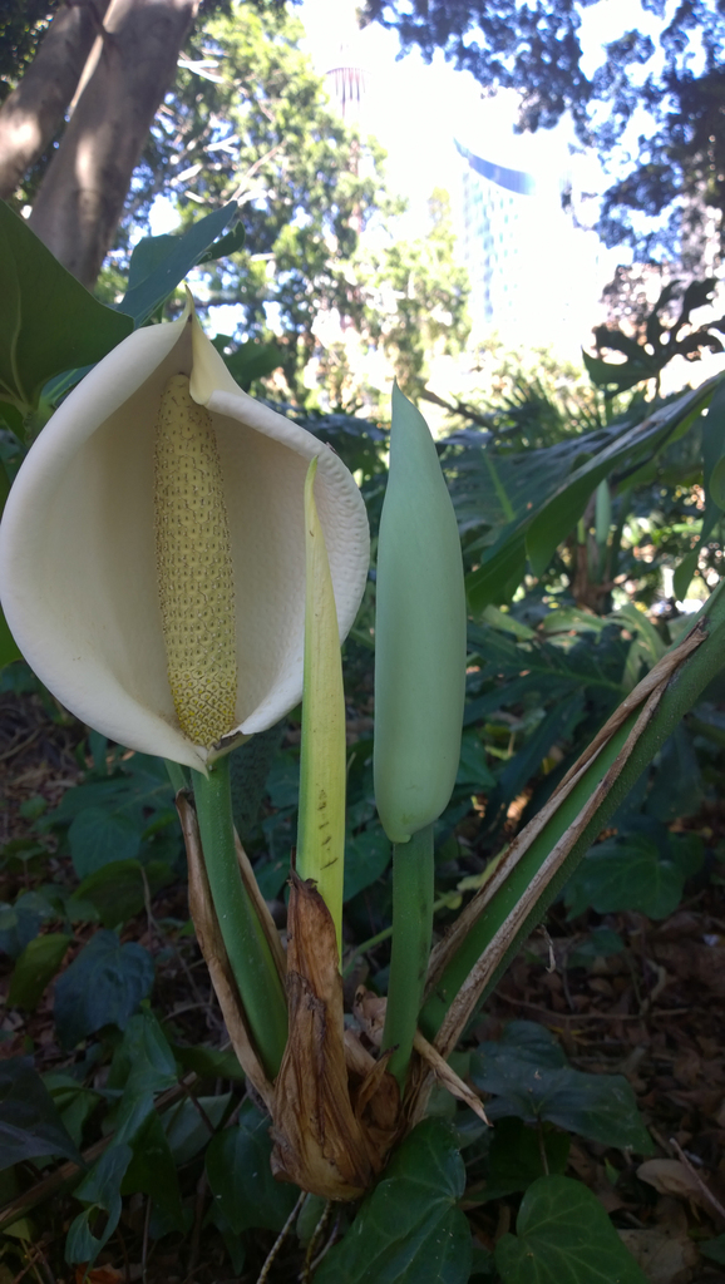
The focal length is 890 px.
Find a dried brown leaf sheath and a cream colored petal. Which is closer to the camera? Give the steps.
Dried brown leaf sheath: at (322, 1071), depth ≈ 38.0 cm
Cream colored petal: at (281, 546), depth ≈ 42.9 cm
Compare the depths: 38.0 < 42.9
Answer: dried brown leaf sheath
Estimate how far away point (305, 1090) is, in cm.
38.3
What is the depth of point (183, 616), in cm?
39.3
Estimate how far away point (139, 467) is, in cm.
40.5
